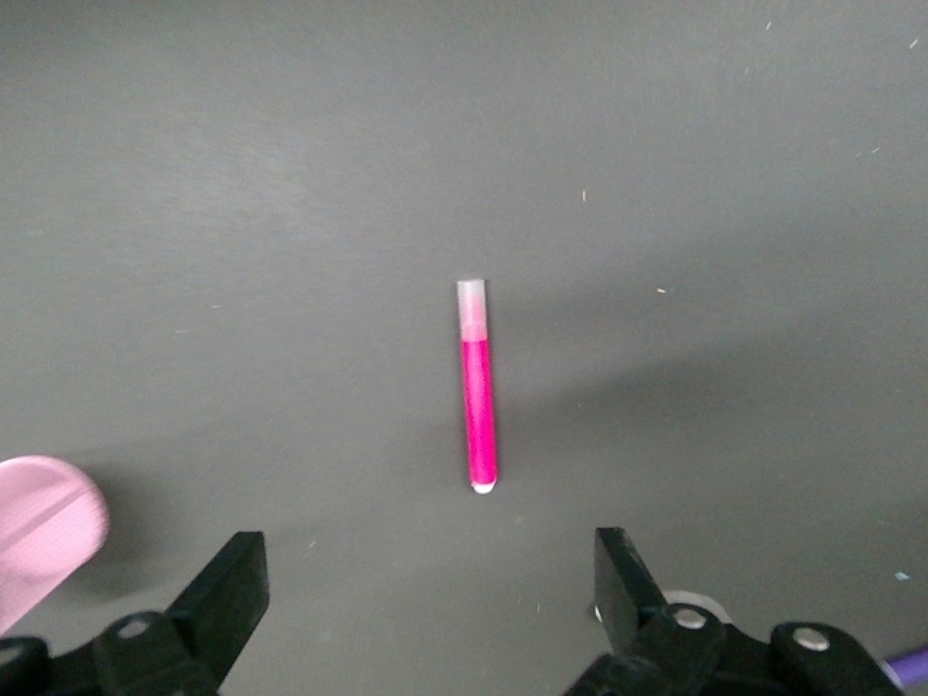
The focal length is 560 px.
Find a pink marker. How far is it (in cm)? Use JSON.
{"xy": [471, 296], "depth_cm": 33.7}
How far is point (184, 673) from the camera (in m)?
0.085
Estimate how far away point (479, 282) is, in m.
0.338
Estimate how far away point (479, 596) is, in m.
0.385
